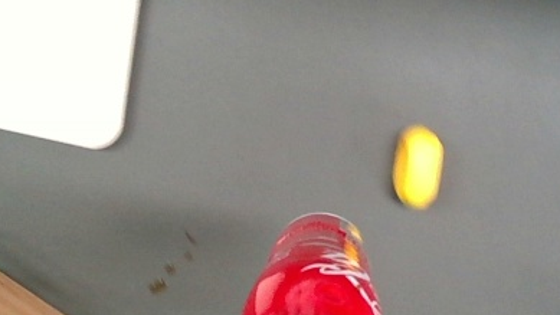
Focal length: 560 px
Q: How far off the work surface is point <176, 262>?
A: Its height is 0.0 centimeters.
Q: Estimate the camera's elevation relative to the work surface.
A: The camera is at 61.7 centimeters.
